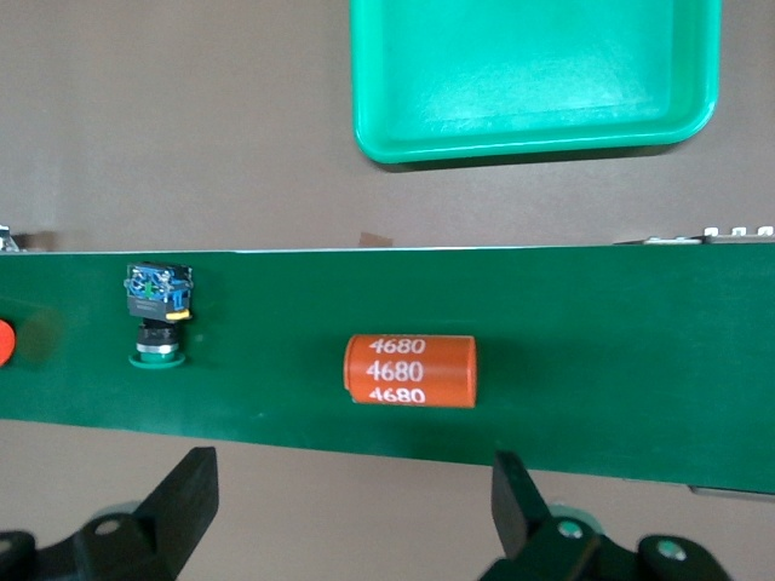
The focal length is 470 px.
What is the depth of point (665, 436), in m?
0.291
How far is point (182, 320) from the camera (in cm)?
36.5
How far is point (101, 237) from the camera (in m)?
0.463
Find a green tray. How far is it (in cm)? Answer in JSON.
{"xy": [458, 78], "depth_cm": 36.8}
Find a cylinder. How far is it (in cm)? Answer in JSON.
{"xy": [394, 369], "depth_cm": 26.4}
